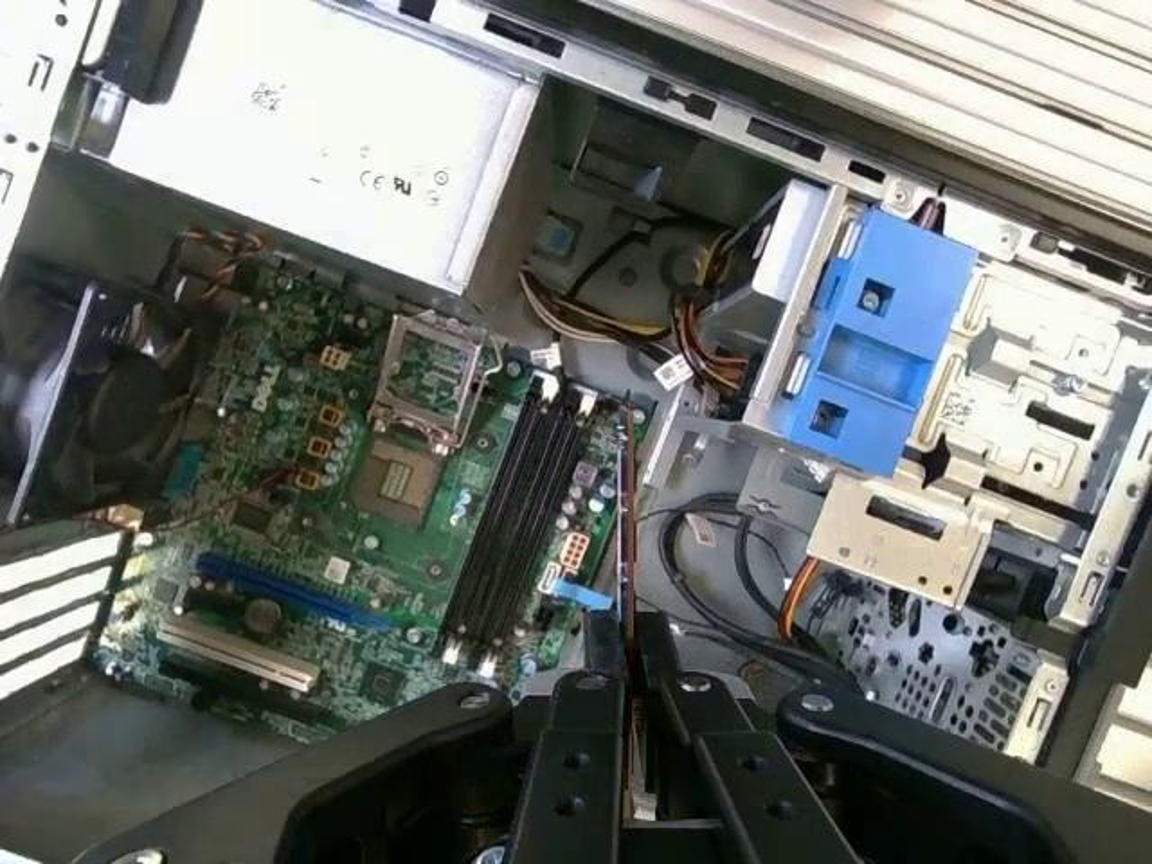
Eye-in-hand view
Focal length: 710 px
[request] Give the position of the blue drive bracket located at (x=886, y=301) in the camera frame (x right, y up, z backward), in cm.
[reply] 10.3, 4.7, -23.7
